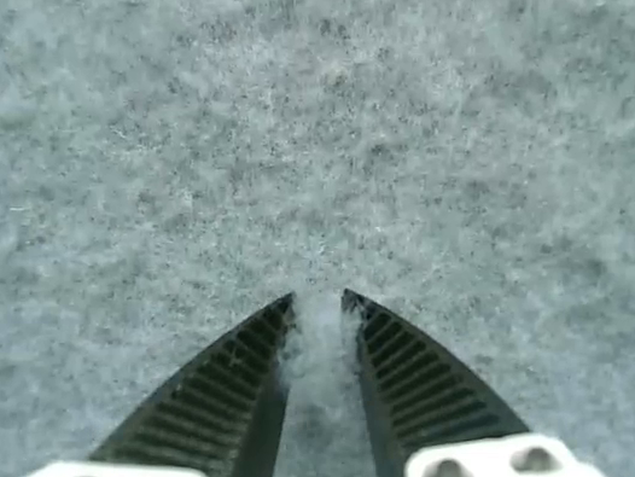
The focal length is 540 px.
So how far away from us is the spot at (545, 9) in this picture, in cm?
13.1 cm
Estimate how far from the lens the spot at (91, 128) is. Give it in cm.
14.1 cm
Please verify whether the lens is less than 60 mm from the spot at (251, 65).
no
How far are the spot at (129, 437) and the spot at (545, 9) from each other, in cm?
12.9 cm
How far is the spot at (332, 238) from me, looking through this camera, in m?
0.134 m
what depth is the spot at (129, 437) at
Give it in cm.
8.7 cm
